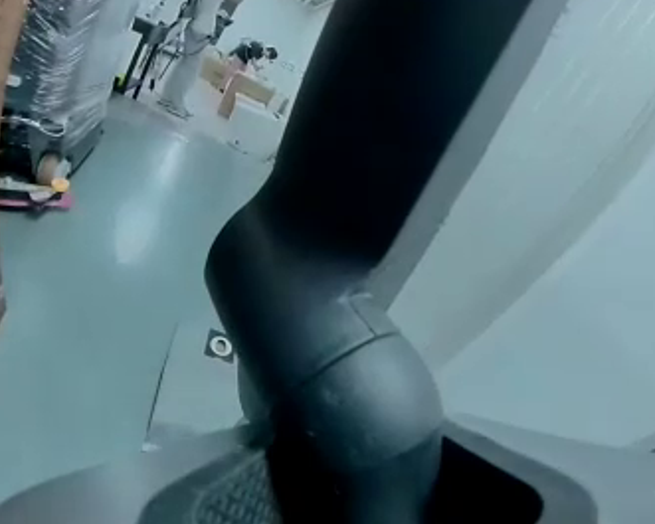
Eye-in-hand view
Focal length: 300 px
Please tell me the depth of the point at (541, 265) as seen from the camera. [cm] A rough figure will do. It's 70 cm away.
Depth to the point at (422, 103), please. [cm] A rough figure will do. That's 6 cm.
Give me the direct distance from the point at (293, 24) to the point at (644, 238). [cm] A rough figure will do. My estimate is 603 cm.
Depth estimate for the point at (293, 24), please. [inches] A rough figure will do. That's 181 in.
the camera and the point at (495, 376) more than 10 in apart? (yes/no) yes
